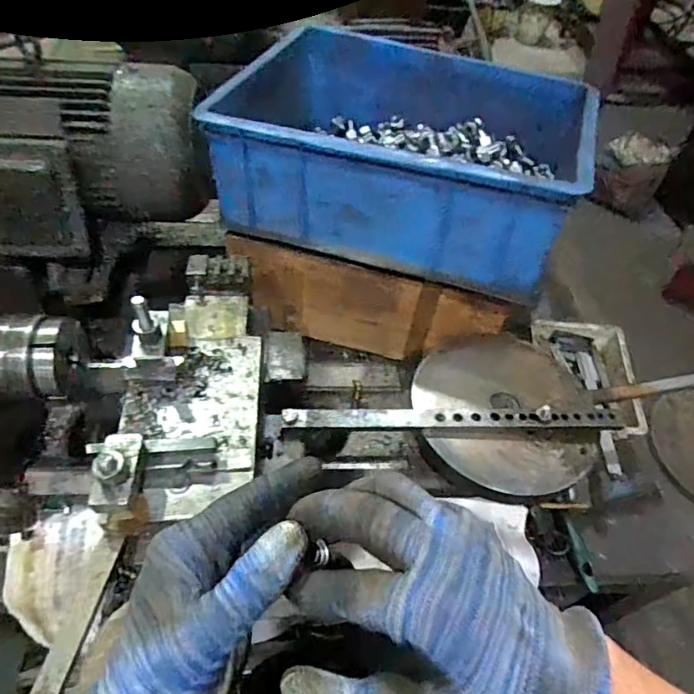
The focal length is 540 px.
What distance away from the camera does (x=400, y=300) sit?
667mm

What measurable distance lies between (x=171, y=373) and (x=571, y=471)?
38.6cm

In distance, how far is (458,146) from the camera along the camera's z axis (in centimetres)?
65.6

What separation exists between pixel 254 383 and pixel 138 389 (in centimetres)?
9.9

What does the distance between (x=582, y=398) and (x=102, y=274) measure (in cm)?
61.5

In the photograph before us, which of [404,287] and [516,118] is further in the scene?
[516,118]

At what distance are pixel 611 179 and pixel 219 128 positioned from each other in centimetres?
205.7

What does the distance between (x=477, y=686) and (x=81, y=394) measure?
0.511 m

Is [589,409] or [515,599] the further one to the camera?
[589,409]

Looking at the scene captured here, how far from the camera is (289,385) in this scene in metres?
0.589

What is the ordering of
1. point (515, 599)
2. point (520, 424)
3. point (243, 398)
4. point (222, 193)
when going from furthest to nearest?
point (222, 193) > point (520, 424) > point (243, 398) > point (515, 599)

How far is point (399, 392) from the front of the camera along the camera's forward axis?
1.922 ft

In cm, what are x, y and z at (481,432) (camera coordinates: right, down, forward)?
(13.0, 8.2, 51.9)

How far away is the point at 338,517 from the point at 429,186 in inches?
15.43

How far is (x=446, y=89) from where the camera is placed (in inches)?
29.07

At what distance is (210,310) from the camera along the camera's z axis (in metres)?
0.590

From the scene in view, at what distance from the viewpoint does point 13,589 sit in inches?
21.73

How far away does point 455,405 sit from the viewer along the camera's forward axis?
1.748 feet

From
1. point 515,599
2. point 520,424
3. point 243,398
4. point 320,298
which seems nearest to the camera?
point 515,599

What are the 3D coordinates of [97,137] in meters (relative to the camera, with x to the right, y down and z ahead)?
(-0.293, -0.246, 0.630)

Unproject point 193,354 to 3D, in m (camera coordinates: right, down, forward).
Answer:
(-0.141, 0.007, 0.493)

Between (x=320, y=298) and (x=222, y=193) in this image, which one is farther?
(x=320, y=298)

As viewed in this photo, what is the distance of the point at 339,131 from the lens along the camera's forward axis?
2.584 feet
